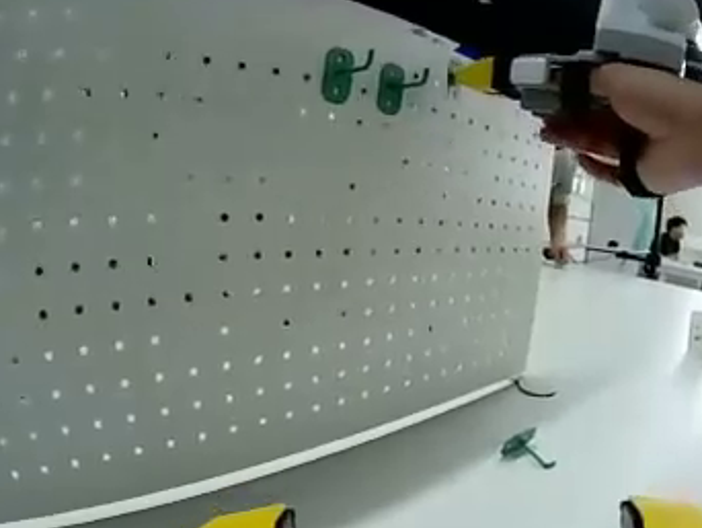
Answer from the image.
Measured from the camera, the farther of pixel (592, 305) and pixel (590, 79) is pixel (592, 305).
Pixel (302, 148) lies at a distance from pixel (637, 33) of about 24.8 centimetres.
Comparing pixel (637, 33) with pixel (302, 148), the object at greater depth is pixel (302, 148).
Measured in 3D, the distance from pixel (222, 266) to pixel (450, 278) is 22.9 centimetres.
Of pixel (450, 278) and pixel (165, 450), the shallower in depth is pixel (165, 450).
